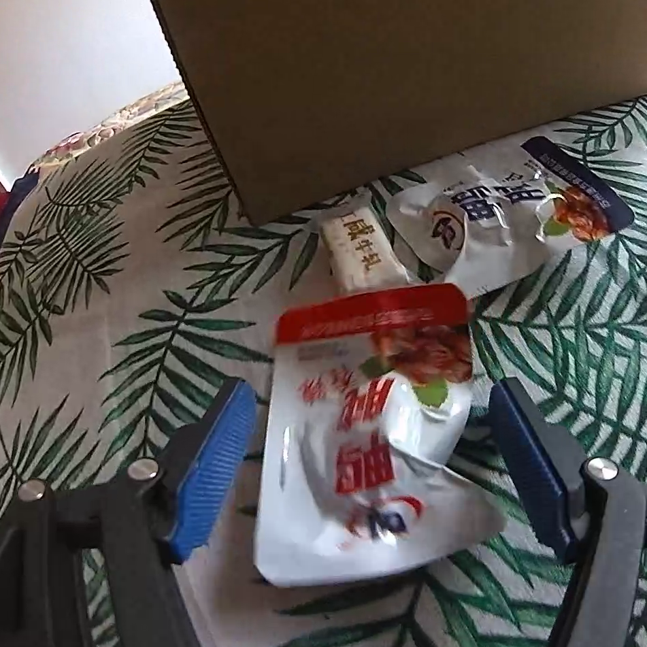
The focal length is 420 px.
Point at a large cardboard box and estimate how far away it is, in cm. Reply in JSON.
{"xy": [418, 50], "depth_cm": 14.6}
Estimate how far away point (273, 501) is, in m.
0.10
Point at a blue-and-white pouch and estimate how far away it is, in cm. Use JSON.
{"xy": [513, 220], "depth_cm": 14.3}
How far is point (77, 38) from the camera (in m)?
1.23
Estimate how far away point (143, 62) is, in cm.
148.3
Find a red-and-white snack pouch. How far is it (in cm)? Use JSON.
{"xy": [371, 430], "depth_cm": 10.3}
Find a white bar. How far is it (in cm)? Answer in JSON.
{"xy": [360, 250], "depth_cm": 14.6}
